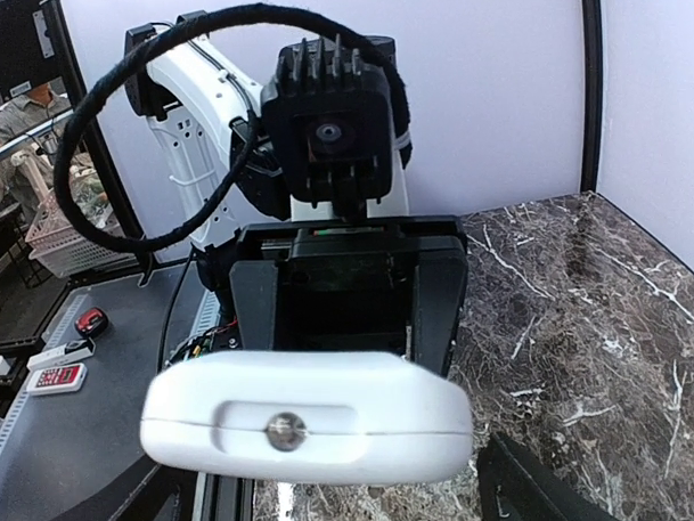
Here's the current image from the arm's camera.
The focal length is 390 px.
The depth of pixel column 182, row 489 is 3 in.
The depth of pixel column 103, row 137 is 25 in.
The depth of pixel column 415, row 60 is 25 in.
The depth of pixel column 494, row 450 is 3 in.
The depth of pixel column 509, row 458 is 3 in.
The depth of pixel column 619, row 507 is 10 in.
